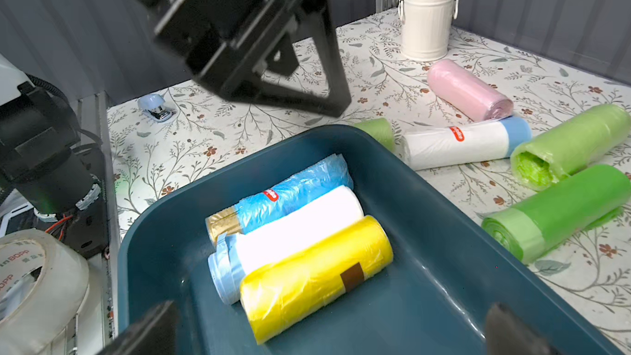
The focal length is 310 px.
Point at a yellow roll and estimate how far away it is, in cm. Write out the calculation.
Position in the image: (296, 285)
Opposite edges: (246, 314), (384, 233)
Apparent size = sqrt((384 - 246)^2 + (314 - 233)^2) = 160 px
Actual size ≈ 12.6 cm
Distance = focal length * actual size / apparent size = 310 * 12.6 / 160 = 24.4 cm
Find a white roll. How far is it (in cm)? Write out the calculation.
Position in the image: (483, 141)
Opposite edges: (461, 125), (467, 162)
Apparent size = sqrt((467 - 461)^2 + (162 - 125)^2) = 37 px
Actual size ≈ 4.3 cm
Distance = focal length * actual size / apparent size = 310 * 4.3 / 37 = 36.0 cm
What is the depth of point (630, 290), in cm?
26.5
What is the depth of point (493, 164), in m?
0.384
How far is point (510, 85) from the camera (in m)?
0.509
